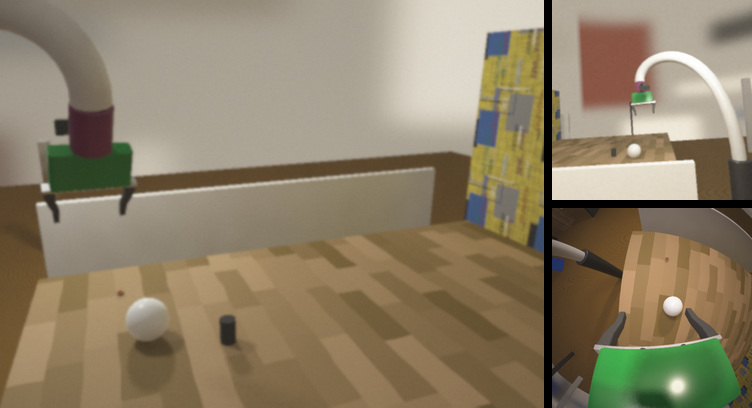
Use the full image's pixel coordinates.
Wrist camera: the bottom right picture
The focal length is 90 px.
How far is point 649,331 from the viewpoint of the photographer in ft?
1.24

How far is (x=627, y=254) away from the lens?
1.036ft

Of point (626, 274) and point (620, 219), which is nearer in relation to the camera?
point (626, 274)

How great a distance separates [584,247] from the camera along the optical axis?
0.92 meters

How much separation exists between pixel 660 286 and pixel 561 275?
1991 millimetres

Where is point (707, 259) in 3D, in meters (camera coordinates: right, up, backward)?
(0.260, 0.225, -0.314)

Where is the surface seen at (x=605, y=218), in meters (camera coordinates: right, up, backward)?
(-0.802, 1.562, -0.808)

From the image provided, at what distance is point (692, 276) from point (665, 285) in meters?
0.13

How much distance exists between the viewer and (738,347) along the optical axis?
1.350 ft

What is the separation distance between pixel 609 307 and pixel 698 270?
1.09 m

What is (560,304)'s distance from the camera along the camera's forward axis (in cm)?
109.1

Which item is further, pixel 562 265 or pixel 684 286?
pixel 562 265

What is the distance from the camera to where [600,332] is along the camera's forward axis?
116.6cm

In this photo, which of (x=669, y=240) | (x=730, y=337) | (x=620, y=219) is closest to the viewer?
(x=669, y=240)

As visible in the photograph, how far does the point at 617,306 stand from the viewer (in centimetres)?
109.0

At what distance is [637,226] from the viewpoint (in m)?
0.88

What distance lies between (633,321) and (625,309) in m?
0.06

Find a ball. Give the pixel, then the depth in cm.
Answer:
[673,306], 28.3 cm
